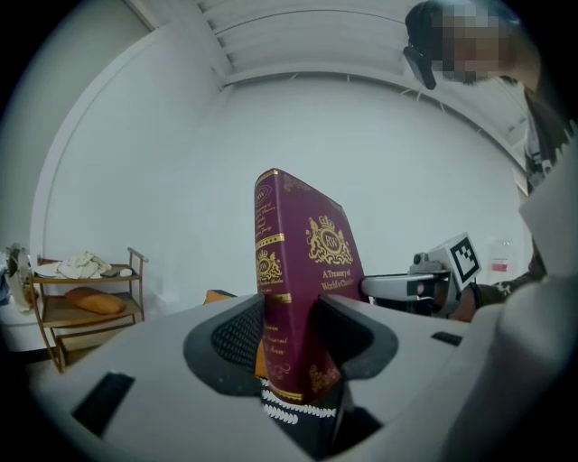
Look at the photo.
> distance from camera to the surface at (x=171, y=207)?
38.6in.
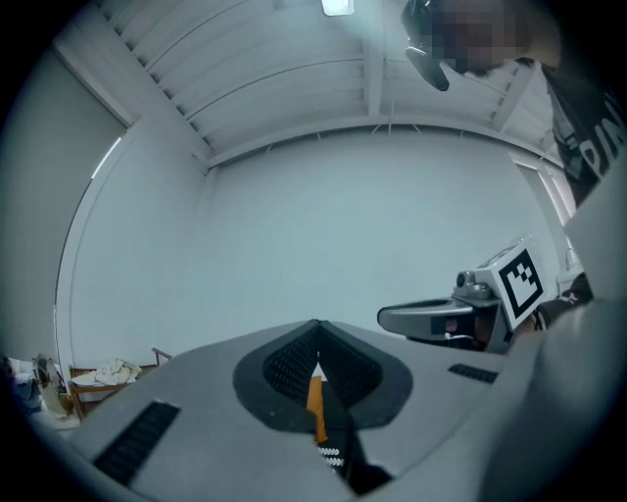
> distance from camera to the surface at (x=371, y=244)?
37.7in.
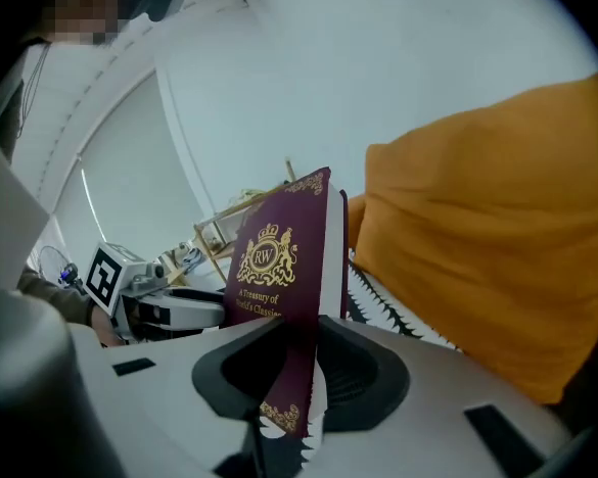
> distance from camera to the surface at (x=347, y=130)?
33.9in.
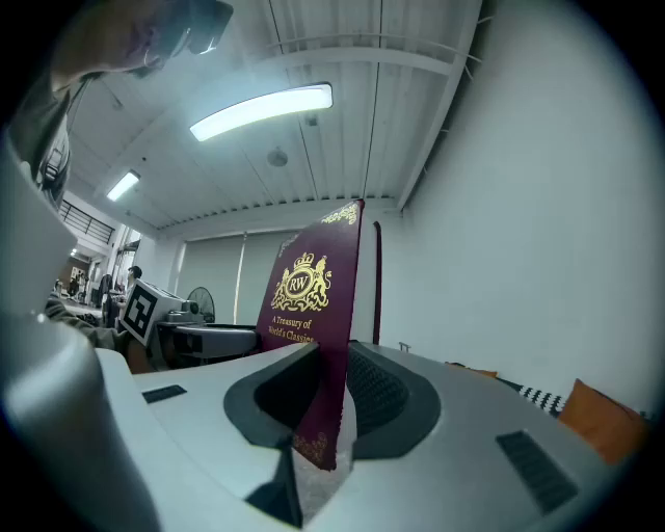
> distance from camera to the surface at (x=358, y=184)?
81.7in.
